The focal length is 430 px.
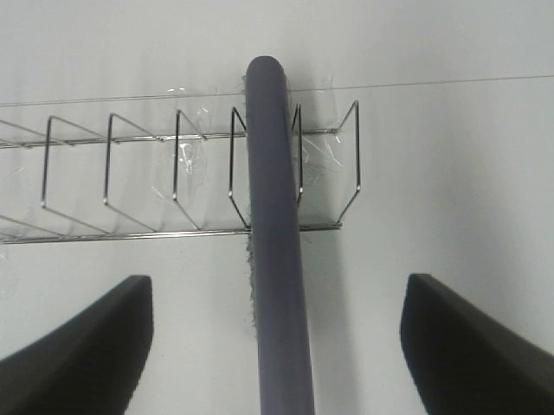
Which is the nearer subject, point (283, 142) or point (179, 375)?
point (283, 142)

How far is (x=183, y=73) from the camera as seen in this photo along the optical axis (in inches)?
14.77

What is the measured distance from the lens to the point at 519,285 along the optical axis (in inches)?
13.50

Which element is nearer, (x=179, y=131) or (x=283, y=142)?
(x=283, y=142)

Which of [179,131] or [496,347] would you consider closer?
[496,347]

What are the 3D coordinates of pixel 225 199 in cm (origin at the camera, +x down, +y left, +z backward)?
(0.6, 4.3, -35.8)

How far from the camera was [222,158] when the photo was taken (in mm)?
363

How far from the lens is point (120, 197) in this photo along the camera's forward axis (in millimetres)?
359

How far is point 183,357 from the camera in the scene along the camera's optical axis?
337 mm

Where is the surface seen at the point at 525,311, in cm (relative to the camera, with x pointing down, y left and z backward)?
(9.3, -19.3, -34.0)

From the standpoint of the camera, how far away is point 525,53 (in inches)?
14.69

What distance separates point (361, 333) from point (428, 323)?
0.250 metres

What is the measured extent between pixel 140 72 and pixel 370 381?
0.314 meters

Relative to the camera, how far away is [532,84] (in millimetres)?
368

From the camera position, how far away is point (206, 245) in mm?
351

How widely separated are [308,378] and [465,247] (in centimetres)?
18.3

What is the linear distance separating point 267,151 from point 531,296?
0.243 m

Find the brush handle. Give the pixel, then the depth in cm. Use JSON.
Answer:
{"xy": [273, 215], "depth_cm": 25.5}
